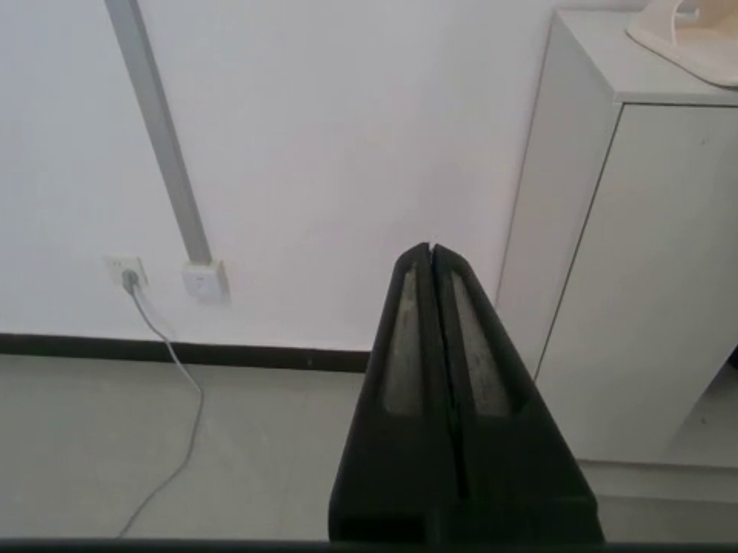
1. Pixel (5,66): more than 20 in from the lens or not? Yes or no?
Yes
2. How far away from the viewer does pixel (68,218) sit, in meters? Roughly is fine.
0.98 m
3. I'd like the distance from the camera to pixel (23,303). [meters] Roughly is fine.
1.14 m
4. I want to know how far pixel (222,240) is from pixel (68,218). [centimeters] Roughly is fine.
29 cm
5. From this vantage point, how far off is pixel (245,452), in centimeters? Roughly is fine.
108 cm
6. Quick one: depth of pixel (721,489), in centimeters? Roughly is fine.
101 cm
